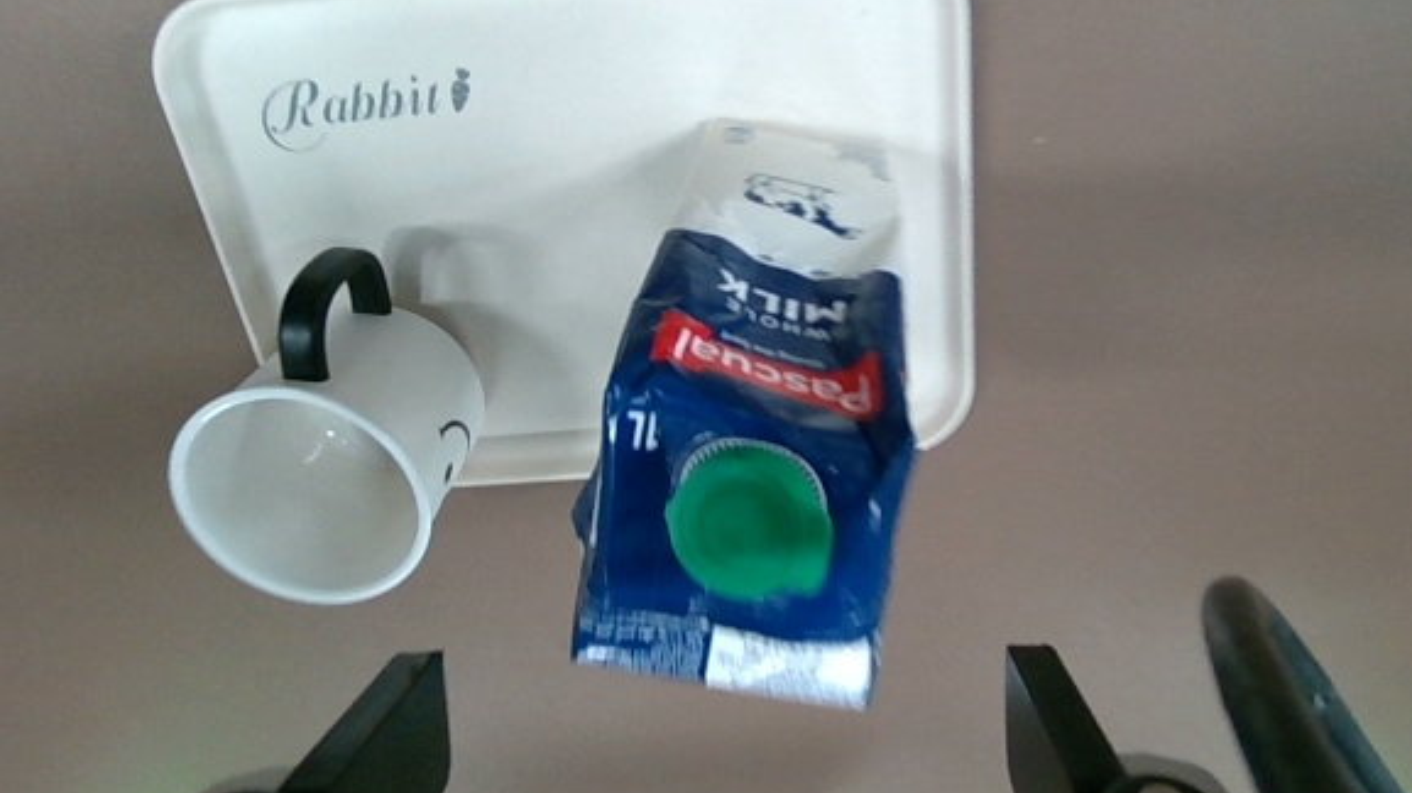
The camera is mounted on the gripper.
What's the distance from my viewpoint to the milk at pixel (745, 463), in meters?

The milk at pixel (745, 463) sits about 0.202 m away.

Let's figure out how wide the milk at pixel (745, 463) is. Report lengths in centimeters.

Approximately 7.4 cm.

